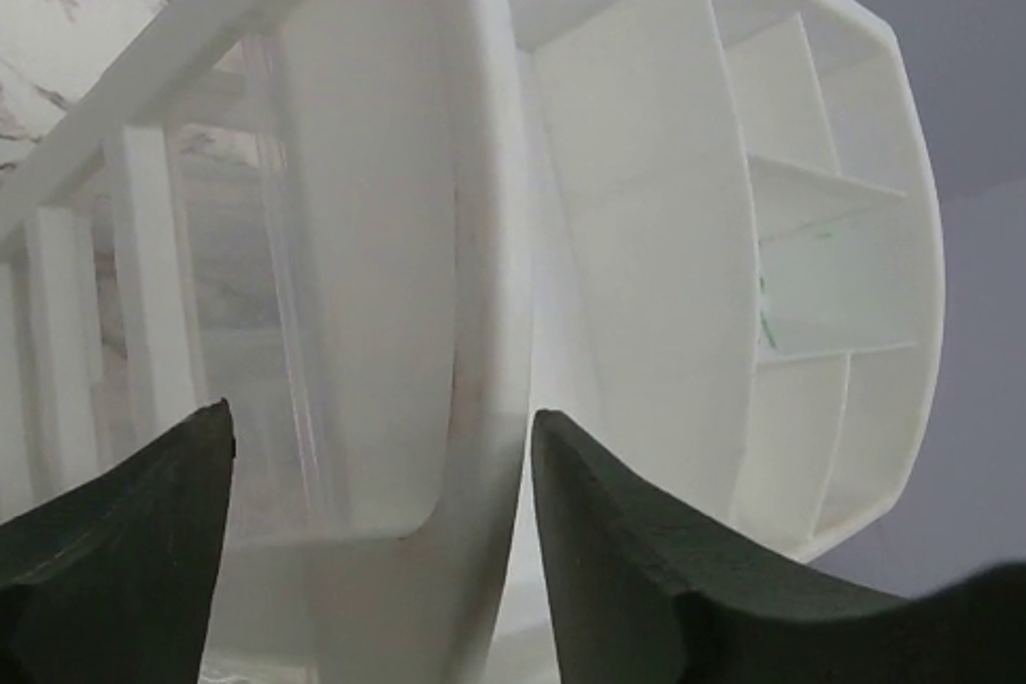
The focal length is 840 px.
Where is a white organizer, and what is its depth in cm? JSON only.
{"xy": [500, 137], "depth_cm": 12.6}
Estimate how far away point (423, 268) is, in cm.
14.2
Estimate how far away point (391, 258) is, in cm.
15.0
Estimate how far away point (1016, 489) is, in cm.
61.0
